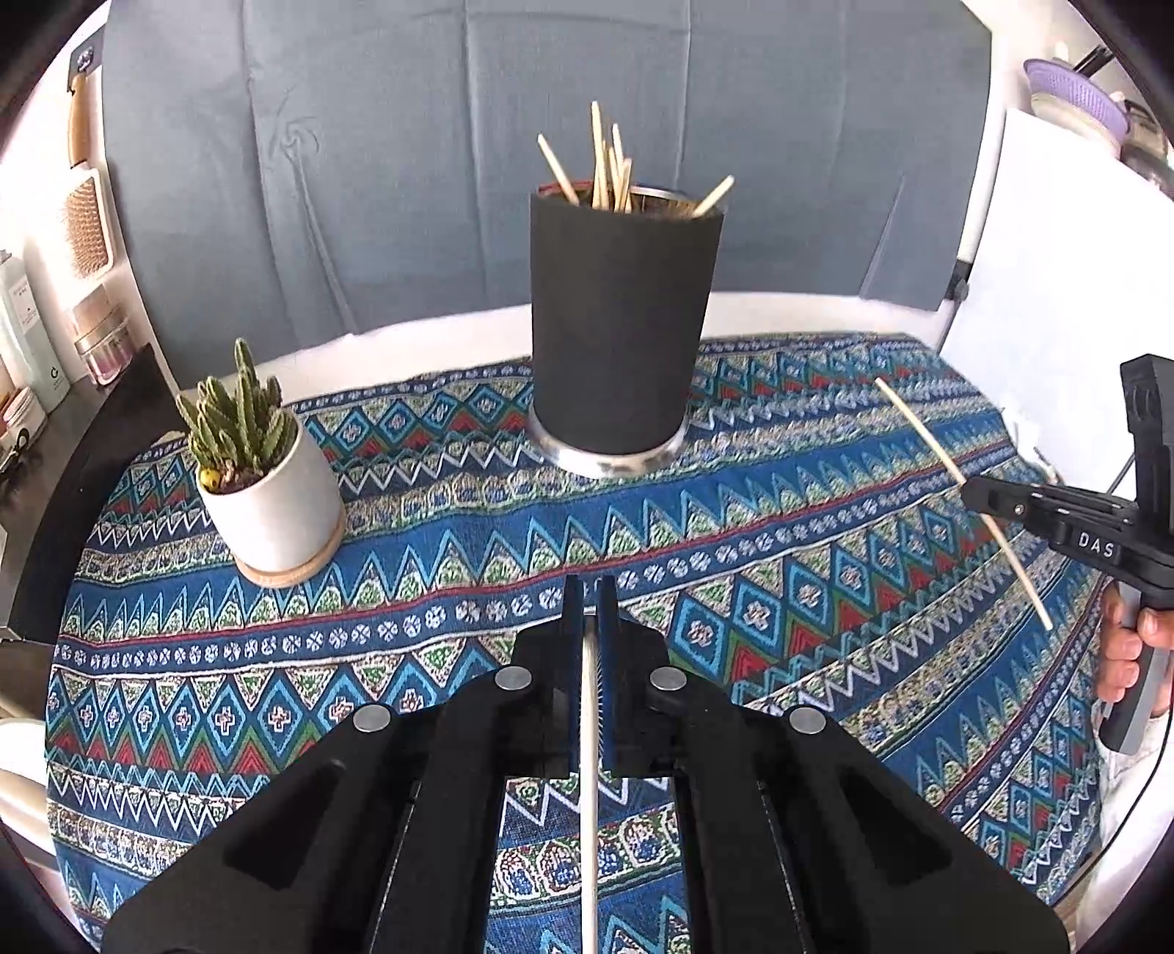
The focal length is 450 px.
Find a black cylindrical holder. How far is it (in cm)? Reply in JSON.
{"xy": [617, 286], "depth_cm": 20.7}
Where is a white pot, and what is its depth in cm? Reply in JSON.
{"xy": [275, 525], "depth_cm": 18.7}
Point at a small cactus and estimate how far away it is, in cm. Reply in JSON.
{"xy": [242, 435], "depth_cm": 17.1}
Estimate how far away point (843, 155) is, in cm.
37.8
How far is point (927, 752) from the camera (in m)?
0.15
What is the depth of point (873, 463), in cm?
31.1
